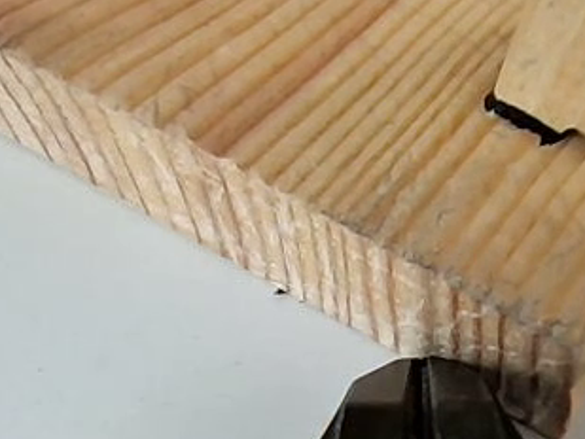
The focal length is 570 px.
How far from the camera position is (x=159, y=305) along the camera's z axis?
0.364 ft

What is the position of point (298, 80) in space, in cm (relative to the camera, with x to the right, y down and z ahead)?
(0.2, -2.5, 11.5)

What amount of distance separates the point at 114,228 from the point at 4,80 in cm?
3.4

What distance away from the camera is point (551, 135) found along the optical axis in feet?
0.321

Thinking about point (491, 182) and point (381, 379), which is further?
point (491, 182)

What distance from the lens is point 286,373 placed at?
0.099 m

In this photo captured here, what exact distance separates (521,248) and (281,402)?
0.047 metres

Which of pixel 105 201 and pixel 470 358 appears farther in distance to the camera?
pixel 105 201

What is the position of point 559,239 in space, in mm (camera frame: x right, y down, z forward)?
(41, 2, 85)

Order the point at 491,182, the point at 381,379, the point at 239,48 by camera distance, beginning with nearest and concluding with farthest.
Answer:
the point at 381,379
the point at 491,182
the point at 239,48

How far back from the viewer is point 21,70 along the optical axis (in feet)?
0.407

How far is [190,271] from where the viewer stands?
0.381ft

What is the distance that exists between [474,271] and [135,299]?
0.063 m

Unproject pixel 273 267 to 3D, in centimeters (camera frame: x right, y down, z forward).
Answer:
(-0.3, 0.9, 11.0)

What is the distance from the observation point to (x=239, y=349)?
10.3 cm

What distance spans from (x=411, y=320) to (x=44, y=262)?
0.071 m

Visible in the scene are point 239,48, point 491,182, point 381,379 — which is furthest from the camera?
point 239,48

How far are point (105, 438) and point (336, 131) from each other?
65mm

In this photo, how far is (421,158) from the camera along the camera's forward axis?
0.099 m

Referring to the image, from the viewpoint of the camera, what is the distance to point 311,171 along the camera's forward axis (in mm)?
100

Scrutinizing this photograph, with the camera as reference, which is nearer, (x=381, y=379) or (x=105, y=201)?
(x=381, y=379)

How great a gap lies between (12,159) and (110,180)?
0.023 metres

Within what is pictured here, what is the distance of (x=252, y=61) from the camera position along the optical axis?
11.9 cm
